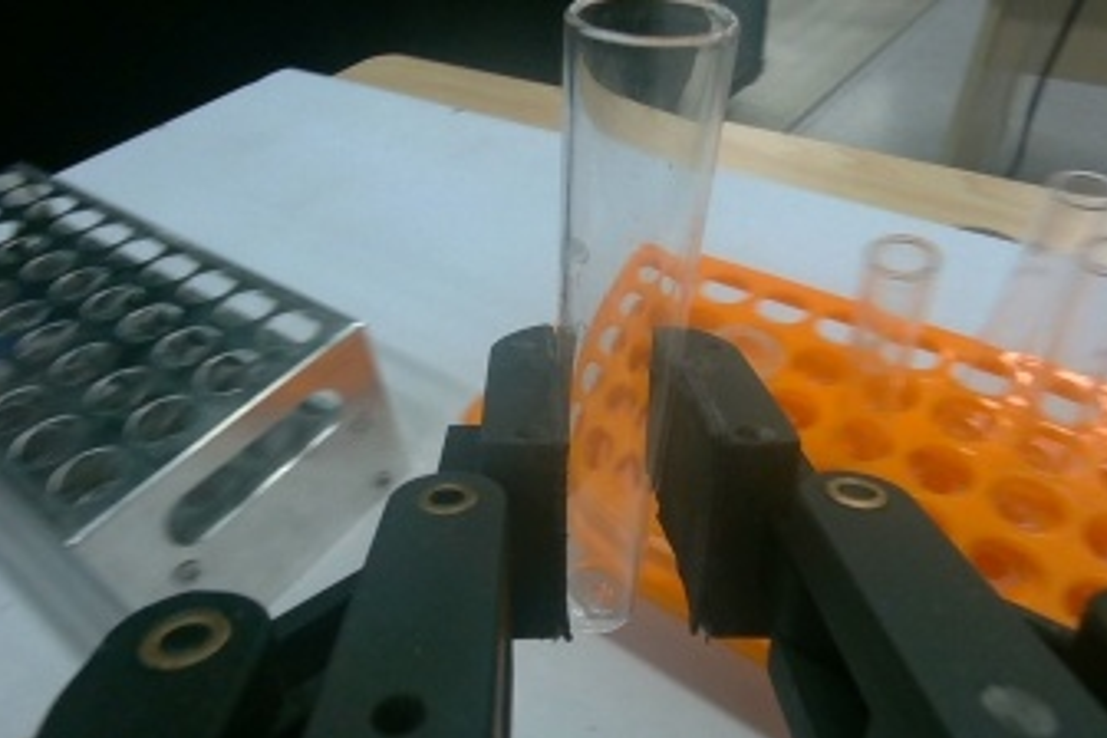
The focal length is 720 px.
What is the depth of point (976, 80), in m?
1.33
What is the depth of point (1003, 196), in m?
0.41
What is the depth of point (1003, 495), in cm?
19.3
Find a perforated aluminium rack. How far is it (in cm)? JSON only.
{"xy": [156, 390], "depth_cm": 21.3}
